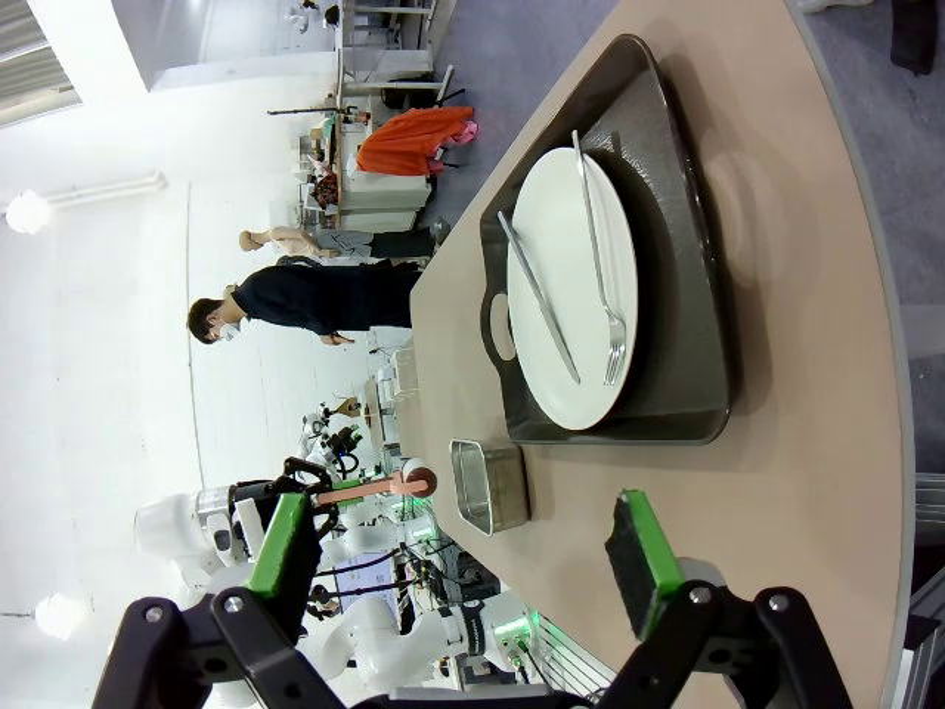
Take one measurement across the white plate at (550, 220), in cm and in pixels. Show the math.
Real size ~ 25.2 cm
Edge pixels: (572, 151), (572, 429)
Size in pixels = 429 - 151 = 278 px
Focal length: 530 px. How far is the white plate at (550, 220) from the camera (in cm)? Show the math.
Distance = focal length * real size / size in pixels = 530 * 25.2 / 278 = 48.0 cm
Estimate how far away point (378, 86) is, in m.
3.583
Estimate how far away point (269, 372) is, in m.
4.339
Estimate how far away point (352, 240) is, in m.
4.246
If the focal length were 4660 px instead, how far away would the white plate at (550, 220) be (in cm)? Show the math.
Distance = focal length * real size / size in pixels = 4660 * 25.2 / 278 = 422.4 cm
